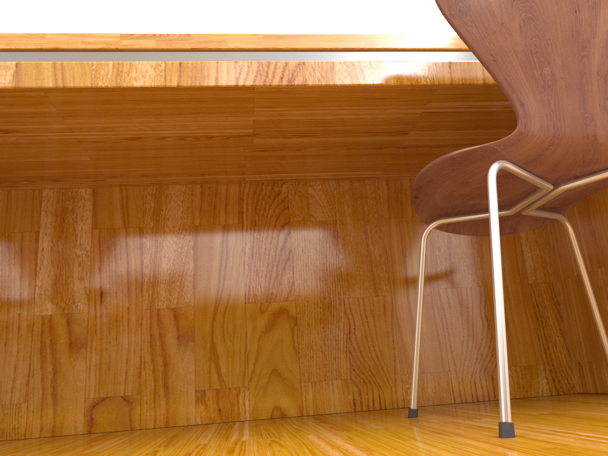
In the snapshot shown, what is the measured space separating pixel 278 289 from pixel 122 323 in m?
0.36

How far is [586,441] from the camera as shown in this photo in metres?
0.52

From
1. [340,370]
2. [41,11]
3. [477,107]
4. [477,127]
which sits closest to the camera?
[477,107]

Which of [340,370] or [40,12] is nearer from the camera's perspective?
[340,370]

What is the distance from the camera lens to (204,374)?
3.86 ft

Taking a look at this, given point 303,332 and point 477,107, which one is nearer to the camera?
point 477,107

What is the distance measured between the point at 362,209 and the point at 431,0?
147 inches

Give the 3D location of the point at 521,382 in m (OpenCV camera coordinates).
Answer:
(0.51, 0.36, 1.24)

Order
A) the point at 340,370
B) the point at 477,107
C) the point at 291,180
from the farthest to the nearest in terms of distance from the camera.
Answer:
the point at 291,180, the point at 340,370, the point at 477,107

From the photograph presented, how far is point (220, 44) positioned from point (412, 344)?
95 centimetres

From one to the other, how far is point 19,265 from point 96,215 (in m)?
0.20

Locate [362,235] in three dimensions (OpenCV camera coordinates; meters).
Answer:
(0.15, 0.02, 1.31)

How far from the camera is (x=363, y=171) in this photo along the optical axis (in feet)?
4.24

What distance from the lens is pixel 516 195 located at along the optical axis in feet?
2.92

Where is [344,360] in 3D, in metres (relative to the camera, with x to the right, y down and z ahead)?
(0.09, 0.31, 1.22)

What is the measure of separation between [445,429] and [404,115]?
0.58 metres

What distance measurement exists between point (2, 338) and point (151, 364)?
1.08 ft

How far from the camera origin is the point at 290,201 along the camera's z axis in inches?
51.7

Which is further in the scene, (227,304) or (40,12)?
(40,12)

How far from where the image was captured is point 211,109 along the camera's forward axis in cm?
95

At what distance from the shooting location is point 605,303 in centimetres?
114

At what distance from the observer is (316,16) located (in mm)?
4680

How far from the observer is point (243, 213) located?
4.24 feet
